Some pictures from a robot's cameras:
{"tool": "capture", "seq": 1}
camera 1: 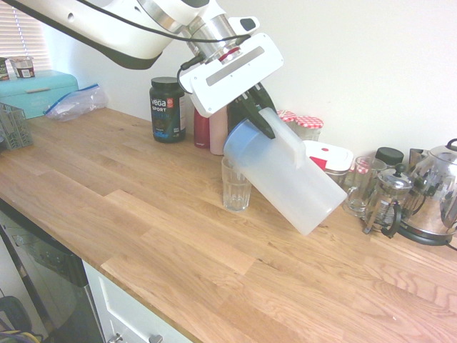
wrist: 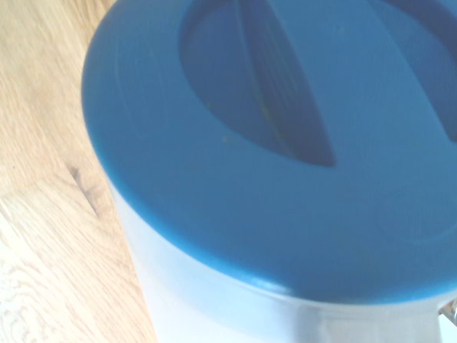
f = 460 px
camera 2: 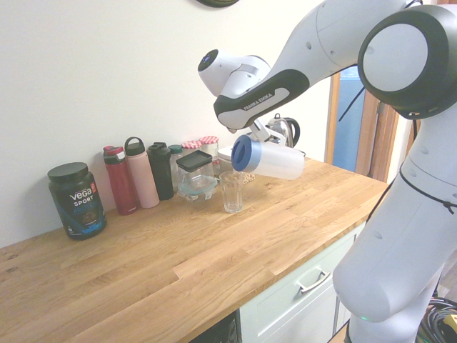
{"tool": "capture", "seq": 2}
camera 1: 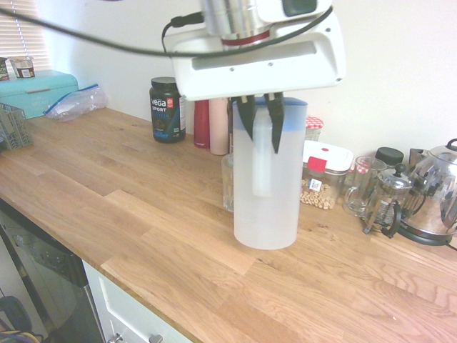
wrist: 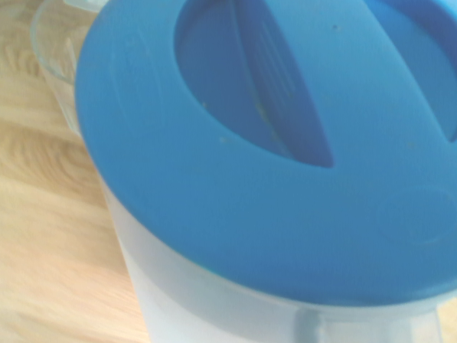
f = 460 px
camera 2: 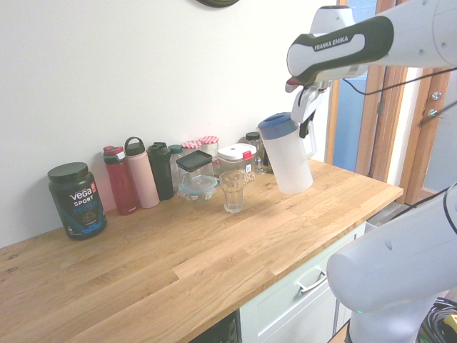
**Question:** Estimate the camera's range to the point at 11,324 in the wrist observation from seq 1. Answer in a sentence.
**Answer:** The distance from the camera to the point at 11,324 in the wrist observation from seq 1 comes out to 41.1 cm.

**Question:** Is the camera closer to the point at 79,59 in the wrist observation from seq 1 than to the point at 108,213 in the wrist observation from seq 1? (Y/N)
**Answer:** Y

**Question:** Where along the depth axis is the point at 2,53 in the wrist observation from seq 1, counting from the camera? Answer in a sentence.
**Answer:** The z-distance from the camera to the point at 2,53 in the wrist observation from seq 1 is 30.0 cm.

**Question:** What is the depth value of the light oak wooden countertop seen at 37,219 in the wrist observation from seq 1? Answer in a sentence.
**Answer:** The distance from the camera to the light oak wooden countertop seen at 37,219 in the wrist observation from seq 1 comes out to 36.6 cm.

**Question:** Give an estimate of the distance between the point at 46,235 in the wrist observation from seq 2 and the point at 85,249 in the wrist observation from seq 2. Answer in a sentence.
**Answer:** The point at 46,235 in the wrist observation from seq 2 and the point at 85,249 in the wrist observation from seq 2 sit about 3.5 cm from each other.

